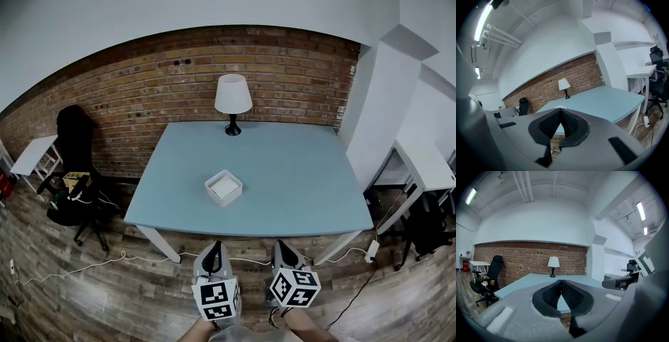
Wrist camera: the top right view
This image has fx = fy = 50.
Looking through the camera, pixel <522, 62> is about 116.4 cm away.
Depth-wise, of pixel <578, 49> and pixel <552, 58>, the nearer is pixel <578, 49>.
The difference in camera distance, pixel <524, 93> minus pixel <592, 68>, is 51.9 cm.
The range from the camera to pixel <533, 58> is 104.6 cm.
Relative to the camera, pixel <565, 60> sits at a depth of 86.6 cm.
